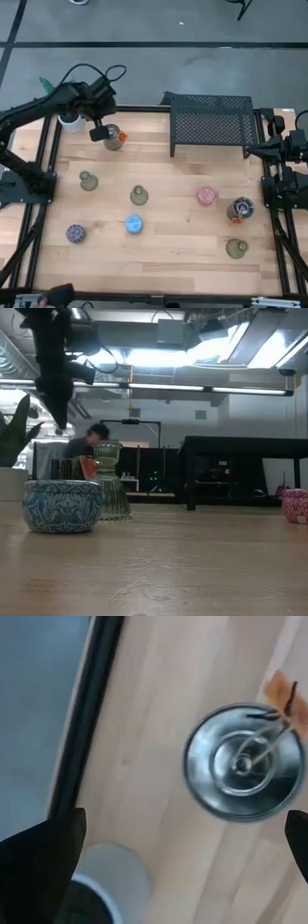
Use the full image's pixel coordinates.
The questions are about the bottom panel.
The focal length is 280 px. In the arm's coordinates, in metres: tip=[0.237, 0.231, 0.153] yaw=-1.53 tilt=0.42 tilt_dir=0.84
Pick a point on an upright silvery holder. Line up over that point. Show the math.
Upright silvery holder: pixel (244, 762)
Going straight down, the gripper lands at: (210, 795)
Offset right in the picture ≈ 0.021 m
Offset up in the picture ≈ 0.021 m
Picture right, in the arm's axes = (cos(yaw), sin(yaw)) = (cos(-1.53), sin(-1.53)) = (0.041, -0.999)
Picture up, in the arm's axes = (-sin(yaw), cos(yaw)) = (0.999, 0.041)
Move = offset right × picture right + offset up × picture up = 0.021 × (0.041, -0.999) + 0.021 × (0.999, 0.041) = (0.022, -0.020) m
Target = tip + move = (0.237, 0.231) + (0.022, -0.020) = (0.259, 0.211) m
Length of the move = √(0.022² + (-0.020)²) = 0.030 m
Lined up before moving (within 0.02 m)? 0.030 ≥ 0.02, so no
